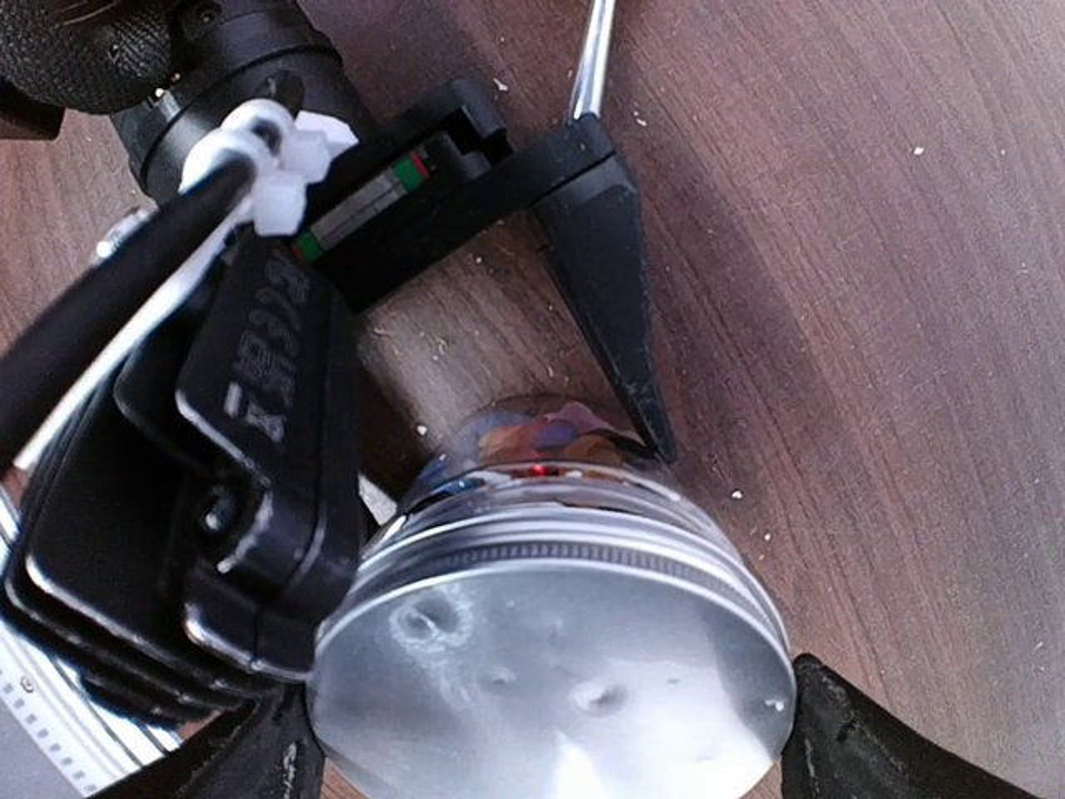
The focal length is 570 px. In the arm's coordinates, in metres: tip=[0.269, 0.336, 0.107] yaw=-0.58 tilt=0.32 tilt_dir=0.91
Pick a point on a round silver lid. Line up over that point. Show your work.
Round silver lid: pixel (544, 669)
Spot straight below the gripper: (549, 698)
Offset right in the image ≈ 0.000 m
Offset up in the image ≈ 0.013 m
Image right, in the arm's axes = (cos(yaw), sin(yaw)) = (cos(-0.58), sin(-0.58)) = (0.836, -0.548)
Image up, in the arm's axes = (-sin(yaw), cos(yaw)) = (0.548, 0.836)
Move = offset right × image right + offset up × image up = 0.000 × (0.836, -0.548) + 0.013 × (0.548, 0.836) = (0.007, 0.011) m
New position = tip + move = (0.269, 0.336) + (0.007, 0.011) = (0.276, 0.347) m
Length of the move = √(0.007² + 0.011²) = 0.013 m
Lined up to begin with (within 0.02 m)? 0.013 < 0.02, so yes
